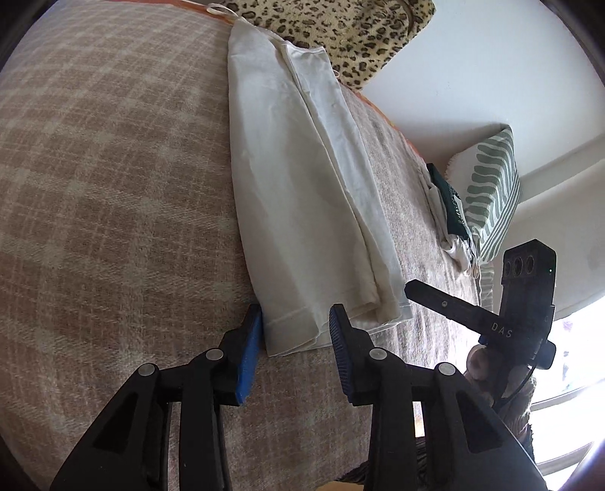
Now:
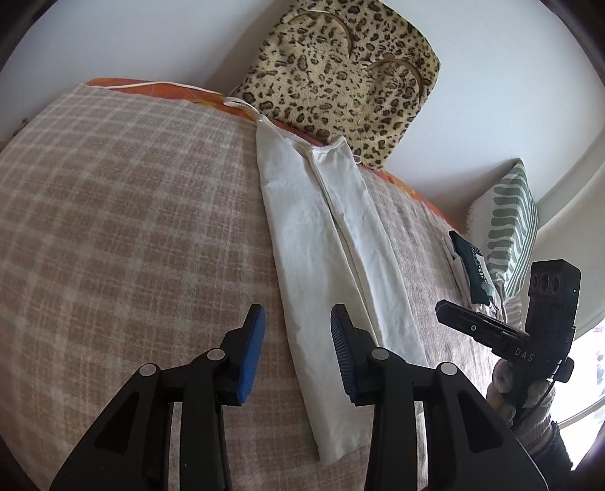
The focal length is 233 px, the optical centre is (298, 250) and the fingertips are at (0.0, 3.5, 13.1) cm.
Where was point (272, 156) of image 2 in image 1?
[243, 39]
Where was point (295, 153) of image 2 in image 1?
[268, 43]
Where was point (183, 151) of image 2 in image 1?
[154, 39]
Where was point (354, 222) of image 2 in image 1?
[326, 116]
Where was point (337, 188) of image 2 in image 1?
[308, 77]
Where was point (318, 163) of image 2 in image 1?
[291, 56]
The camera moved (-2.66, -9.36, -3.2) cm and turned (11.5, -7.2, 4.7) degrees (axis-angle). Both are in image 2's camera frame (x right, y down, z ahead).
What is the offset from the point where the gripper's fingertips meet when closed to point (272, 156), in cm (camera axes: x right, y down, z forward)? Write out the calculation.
In image 1: (243, 39)
Lens distortion: too large to triangulate
Estimated depth ~ 29.1 cm
Right of the camera ~ -3.5 cm
Down from the camera ~ -12.6 cm
Offset = (right, down, depth) - fingertips = (-3.5, -12.6, 29.1) - (0.0, 3.5, 13.1) = (-3.5, -16.1, 16.0) cm
Is that point where the fingertips would close? no
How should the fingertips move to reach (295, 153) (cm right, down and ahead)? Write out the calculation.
In image 1: (268, 43)
Lens distortion: too large to triangulate
Estimated depth ~ 31.2 cm
Right of the camera ~ -0.3 cm
Down from the camera ~ -13.8 cm
Offset = (right, down, depth) - fingertips = (-0.3, -13.8, 31.2) - (0.0, 3.5, 13.1) = (-0.3, -17.3, 18.1) cm
Is that point where the fingertips would close? no
